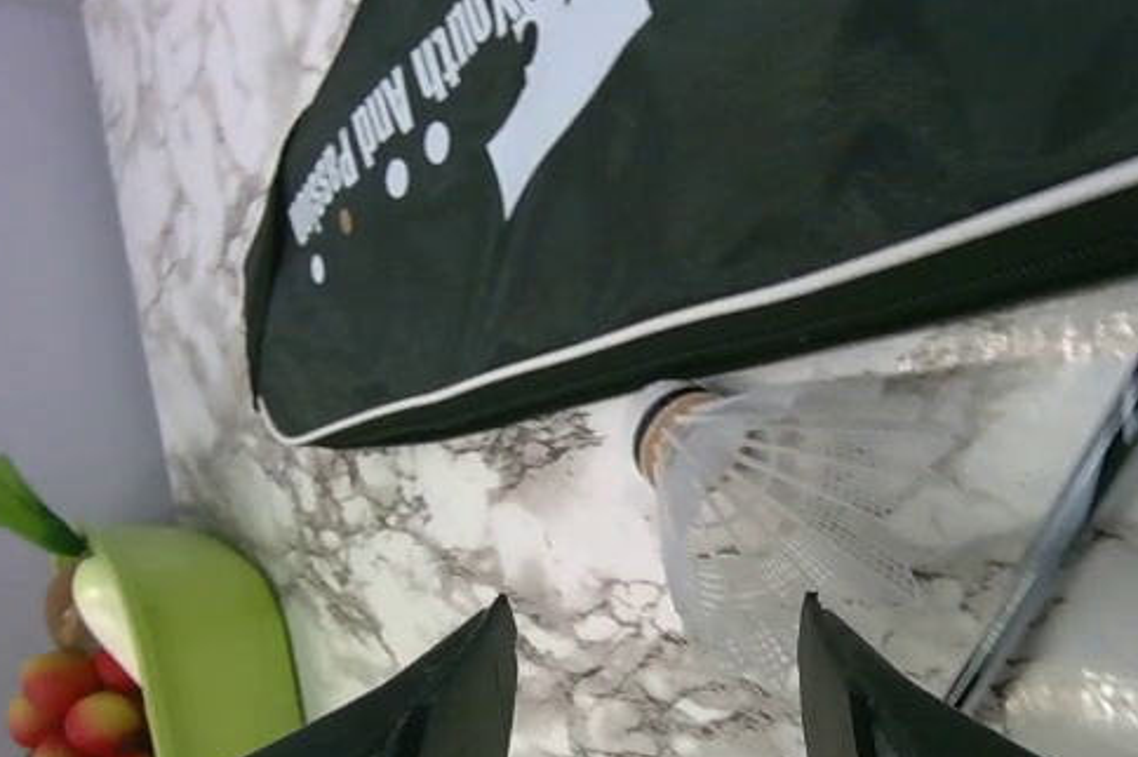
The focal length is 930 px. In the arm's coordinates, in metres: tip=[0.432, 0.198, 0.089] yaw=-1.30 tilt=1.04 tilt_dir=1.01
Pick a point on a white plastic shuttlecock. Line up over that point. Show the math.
White plastic shuttlecock: at (784, 480)
Where the gripper would land: (916, 557)
Gap right in the image ≈ -0.037 m
Gap up in the image ≈ 0.012 m
Image right, in the arm's axes = (cos(yaw), sin(yaw)) = (cos(-1.30), sin(-1.30)) = (0.267, -0.964)
Image up, in the arm's axes = (-sin(yaw), cos(yaw)) = (0.964, 0.267)
Move = gap right × image right + gap up × image up = -0.037 × (0.267, -0.964) + 0.012 × (0.964, 0.267) = (0.002, 0.039) m
New position = tip + move = (0.432, 0.198) + (0.002, 0.039) = (0.434, 0.237) m
Length of the move = √(0.002² + 0.039²) = 0.039 m
Lined up already (within 0.02 m)? 0.039 ≥ 0.02, so no
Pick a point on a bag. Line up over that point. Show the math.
Bag: at (588, 168)
Where the gripper would land: (916, 557)
Gap right in the image ≈ -0.084 m
Gap up in the image ≈ 0.088 m
Image right, in the arm's axes = (cos(yaw), sin(yaw)) = (cos(-1.30), sin(-1.30)) = (0.267, -0.964)
Image up, in the arm's axes = (-sin(yaw), cos(yaw)) = (0.964, 0.267)
Move = gap right × image right + gap up × image up = -0.084 × (0.267, -0.964) + 0.088 × (0.964, 0.267) = (0.062, 0.104) m
New position = tip + move = (0.432, 0.198) + (0.062, 0.104) = (0.494, 0.302) m
Length of the move = √(0.062² + 0.104²) = 0.121 m
Lined up already (within 0.02 m)? 0.121 ≥ 0.02, so no
